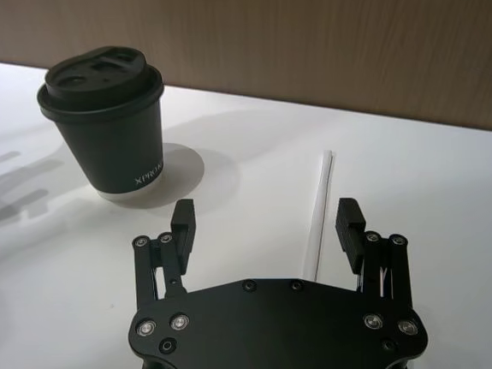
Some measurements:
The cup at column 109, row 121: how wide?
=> 8 cm
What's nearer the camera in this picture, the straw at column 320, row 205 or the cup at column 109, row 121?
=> the cup
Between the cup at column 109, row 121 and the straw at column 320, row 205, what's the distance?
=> 18 cm
